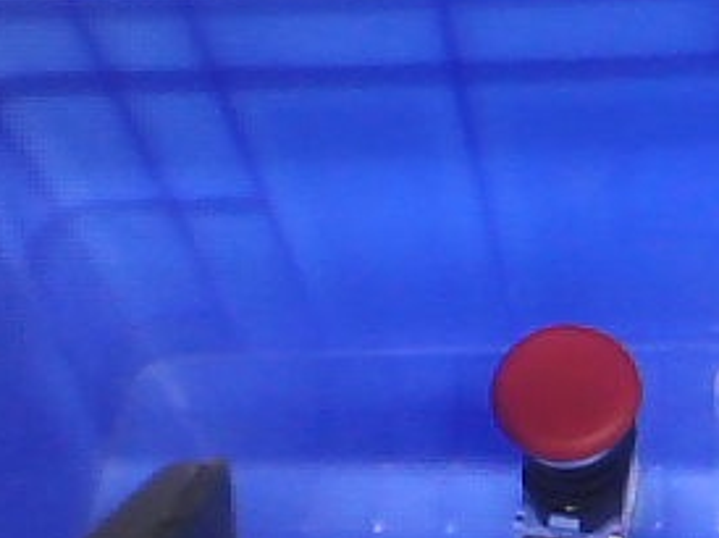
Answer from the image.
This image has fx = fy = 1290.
[request] I'm about to grab the red button. How wide is it?
[reply] Somewhere near 3.8cm.
[request] Camera-to-red button range?
[reply] Estimated at 33.0cm.
